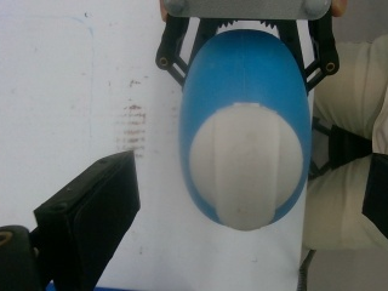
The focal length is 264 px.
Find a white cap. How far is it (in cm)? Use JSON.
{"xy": [246, 176], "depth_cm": 7.9}
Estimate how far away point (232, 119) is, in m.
0.081
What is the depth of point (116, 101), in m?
0.368
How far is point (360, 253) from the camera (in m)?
1.021
